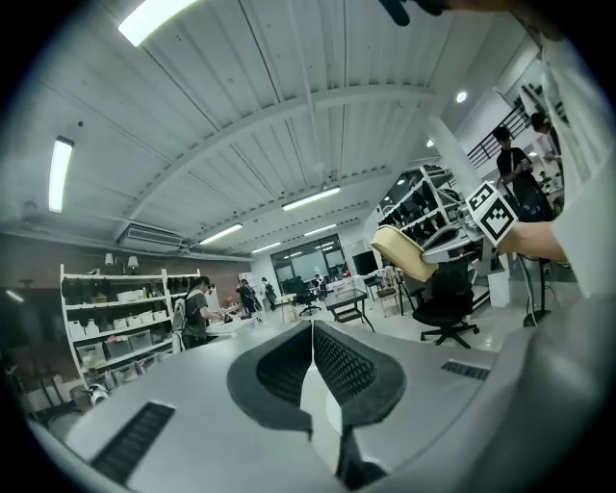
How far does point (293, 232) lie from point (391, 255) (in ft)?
15.13

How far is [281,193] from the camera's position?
3098 mm

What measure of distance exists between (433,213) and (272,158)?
2.54 metres

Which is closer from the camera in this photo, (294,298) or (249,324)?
(249,324)

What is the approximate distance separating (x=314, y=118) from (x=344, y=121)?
2.066 feet

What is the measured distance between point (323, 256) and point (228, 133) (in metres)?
4.07

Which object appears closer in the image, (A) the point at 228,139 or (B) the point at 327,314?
(A) the point at 228,139

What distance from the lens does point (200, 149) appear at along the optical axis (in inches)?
51.42

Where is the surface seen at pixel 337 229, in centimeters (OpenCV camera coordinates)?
(88.6, -58.4, 485.9)

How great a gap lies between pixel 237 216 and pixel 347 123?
3.14 meters

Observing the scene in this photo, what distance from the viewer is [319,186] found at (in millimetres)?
3262

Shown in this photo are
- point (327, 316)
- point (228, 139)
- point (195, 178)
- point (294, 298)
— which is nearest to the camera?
point (228, 139)

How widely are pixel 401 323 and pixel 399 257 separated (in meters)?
2.54

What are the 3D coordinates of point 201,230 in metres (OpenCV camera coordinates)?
(-3.001, -0.445, 3.425)

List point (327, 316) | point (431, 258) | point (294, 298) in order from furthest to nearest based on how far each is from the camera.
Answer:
point (294, 298) > point (327, 316) > point (431, 258)

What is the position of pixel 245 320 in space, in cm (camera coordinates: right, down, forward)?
(-97.1, 109.4, 192.5)

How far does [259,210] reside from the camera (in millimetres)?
3390

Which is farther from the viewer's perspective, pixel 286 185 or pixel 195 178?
pixel 286 185

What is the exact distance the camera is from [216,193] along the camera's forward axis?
2.32m

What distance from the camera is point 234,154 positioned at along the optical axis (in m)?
1.70

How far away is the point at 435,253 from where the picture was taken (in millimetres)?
236

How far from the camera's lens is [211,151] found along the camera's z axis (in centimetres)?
135.8

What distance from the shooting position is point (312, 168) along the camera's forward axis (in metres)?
2.60
